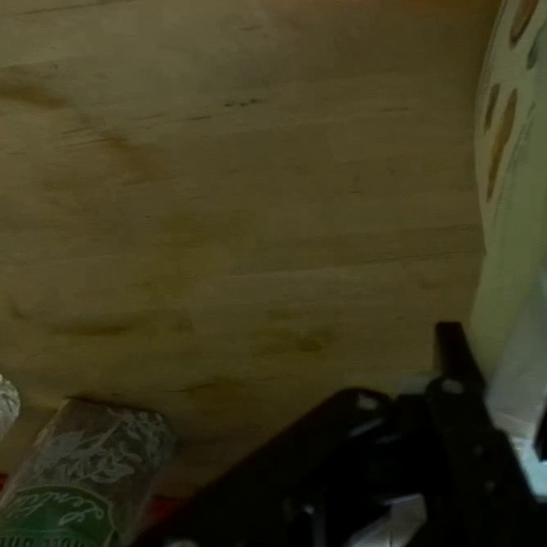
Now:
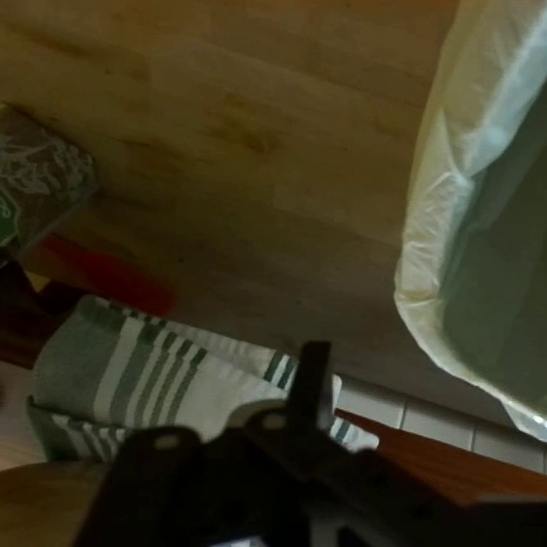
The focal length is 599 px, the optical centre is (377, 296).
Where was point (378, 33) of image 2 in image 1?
[393, 205]
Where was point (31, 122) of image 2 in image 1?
[96, 406]
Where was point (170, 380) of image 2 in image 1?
out of view
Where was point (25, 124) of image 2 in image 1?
[92, 411]
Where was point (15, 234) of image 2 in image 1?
[113, 531]
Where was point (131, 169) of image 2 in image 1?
[200, 411]
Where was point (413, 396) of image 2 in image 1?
out of view
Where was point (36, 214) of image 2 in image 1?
[127, 498]
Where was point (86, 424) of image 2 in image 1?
out of view
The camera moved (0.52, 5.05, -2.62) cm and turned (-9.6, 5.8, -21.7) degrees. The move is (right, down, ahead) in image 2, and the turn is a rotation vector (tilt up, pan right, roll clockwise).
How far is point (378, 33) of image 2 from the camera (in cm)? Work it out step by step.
Match in image 1: (393, 205)
Lens distortion: small
Corrected for the turn = (393, 205) rotated by (9.6, -5.8, 21.7) degrees = (386, 103)
Disparity in y = 103 - 33 = 70 px
Pixels from centre = 103 - 296 = -193 px
Depth = (focal length * move down - pixels from centre * move ahead) / disparity = (599 * 5.05 - (-193) * (-2.62)) / 70 = (3024.95 - 505.66) / 70 = 2519.29 / 70 = 36.0 cm
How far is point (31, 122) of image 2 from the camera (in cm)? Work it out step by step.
Match in image 1: (96, 406)
Lens distortion: small
Corrected for the turn = (96, 406) rotated by (9.6, -5.8, 21.7) degrees = (17, 181)
Disparity in y = 181 - 122 = 59 px
Pixels from centre = 181 - 296 = -115 px
Depth = (focal length * move down - pixels from centre * move ahead) / disparity = (599 * 5.05 - (-115) * (-2.62)) / 59 = (3024.95 - 301.3) / 59 = 2723.65 / 59 = 46.2 cm
